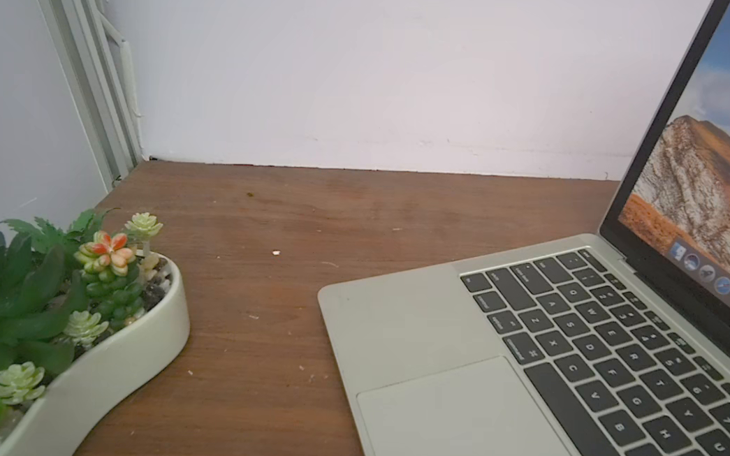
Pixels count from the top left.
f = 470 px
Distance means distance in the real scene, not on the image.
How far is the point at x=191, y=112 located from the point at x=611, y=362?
approx. 0.460 meters

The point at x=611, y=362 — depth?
approx. 0.265 meters

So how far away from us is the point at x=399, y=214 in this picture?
approx. 0.447 meters

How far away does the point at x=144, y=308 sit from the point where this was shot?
approx. 0.273 meters

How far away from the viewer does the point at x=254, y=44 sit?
approx. 0.485 meters

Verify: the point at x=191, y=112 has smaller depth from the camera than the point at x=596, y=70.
no

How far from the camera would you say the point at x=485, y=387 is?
approx. 0.257 meters

